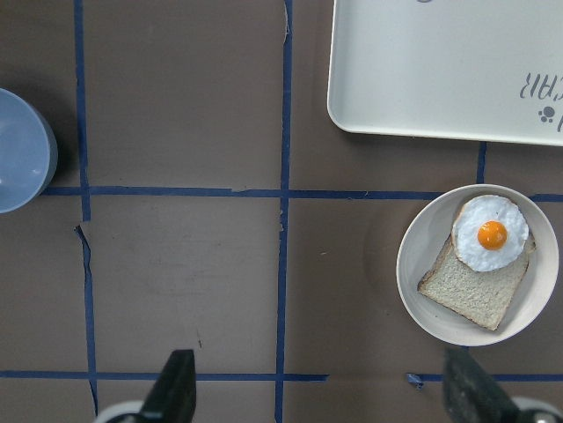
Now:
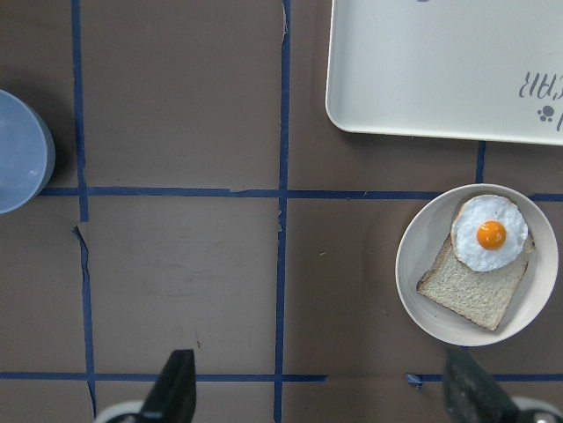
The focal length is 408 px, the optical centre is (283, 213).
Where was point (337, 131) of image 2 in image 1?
[338, 132]
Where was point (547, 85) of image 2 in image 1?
[548, 85]
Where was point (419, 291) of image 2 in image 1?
[420, 291]
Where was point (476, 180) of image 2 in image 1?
[477, 180]
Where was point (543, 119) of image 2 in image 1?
[544, 120]
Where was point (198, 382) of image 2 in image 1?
[199, 382]
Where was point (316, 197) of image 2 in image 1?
[317, 197]
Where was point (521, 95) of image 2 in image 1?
[522, 96]
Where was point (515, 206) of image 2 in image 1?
[516, 206]
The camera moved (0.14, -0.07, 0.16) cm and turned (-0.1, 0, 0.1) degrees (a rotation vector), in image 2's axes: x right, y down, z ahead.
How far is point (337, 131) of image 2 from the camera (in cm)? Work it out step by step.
Same point in image 1: (338, 132)
Lens distortion: small
Without the rotation = (338, 132) rotated by (0.1, 0, -0.1) degrees = (338, 131)
Shift in x = 338 - 337 = 1 px, too small to triangulate
Depth by eye ≈ 48.6 cm
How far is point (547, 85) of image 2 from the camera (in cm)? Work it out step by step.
Same point in image 1: (548, 85)
Lens distortion: small
Without the rotation = (548, 85) rotated by (0.1, 0, -0.1) degrees = (548, 84)
Shift in x = 548 - 547 = 1 px, too small to triangulate
Depth by eye ≈ 48.5 cm
